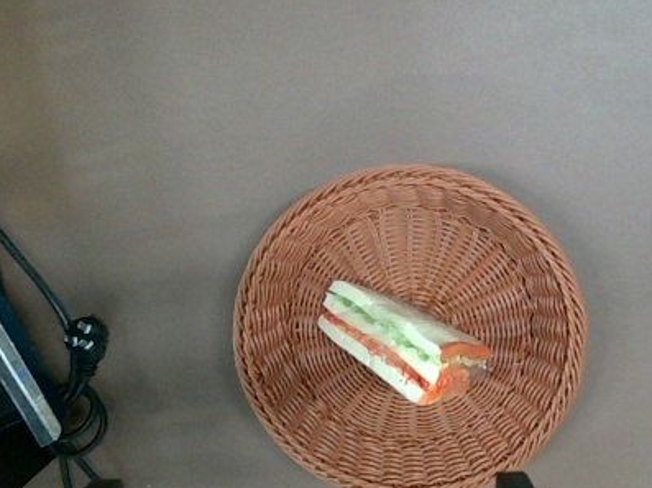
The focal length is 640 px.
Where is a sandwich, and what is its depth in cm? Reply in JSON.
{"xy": [401, 344], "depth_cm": 48.1}
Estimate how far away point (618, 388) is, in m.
0.59
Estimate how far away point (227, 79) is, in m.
0.55
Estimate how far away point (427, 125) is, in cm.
54.8
